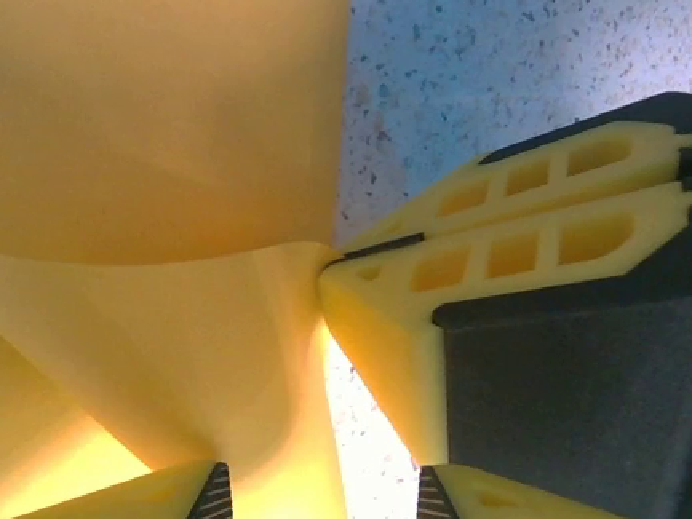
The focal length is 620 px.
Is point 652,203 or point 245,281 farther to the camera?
point 245,281

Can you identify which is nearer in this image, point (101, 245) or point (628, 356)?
point (628, 356)

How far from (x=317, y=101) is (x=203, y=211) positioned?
3.2 cm

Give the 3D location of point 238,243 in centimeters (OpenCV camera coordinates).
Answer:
(-2.0, -0.3, 11.6)

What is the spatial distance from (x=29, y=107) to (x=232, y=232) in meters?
0.040

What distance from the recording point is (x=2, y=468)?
0.312 ft

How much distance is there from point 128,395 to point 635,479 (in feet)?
0.257

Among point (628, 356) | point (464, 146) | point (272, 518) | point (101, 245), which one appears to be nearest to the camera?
point (628, 356)

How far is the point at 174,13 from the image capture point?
101 millimetres

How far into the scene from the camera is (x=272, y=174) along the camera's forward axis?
0.119m

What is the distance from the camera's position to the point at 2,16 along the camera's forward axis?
8.5 centimetres

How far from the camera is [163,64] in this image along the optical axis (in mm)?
101

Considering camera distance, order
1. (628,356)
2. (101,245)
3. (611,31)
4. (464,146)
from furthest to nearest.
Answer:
(611,31)
(464,146)
(101,245)
(628,356)

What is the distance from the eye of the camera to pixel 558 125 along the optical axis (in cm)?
18.0

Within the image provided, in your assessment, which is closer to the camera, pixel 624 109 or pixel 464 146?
pixel 624 109

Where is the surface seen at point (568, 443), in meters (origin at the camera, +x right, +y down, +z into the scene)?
(0.031, 0.026, 0.089)

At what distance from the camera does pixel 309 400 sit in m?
0.129

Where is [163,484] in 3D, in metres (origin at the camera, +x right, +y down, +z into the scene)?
(-0.024, 0.029, 0.079)

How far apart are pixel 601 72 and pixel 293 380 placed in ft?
0.445

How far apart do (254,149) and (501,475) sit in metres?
0.070

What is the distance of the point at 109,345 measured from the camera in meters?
0.099

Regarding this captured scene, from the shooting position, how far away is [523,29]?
162 millimetres

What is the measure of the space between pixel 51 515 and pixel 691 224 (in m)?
0.083
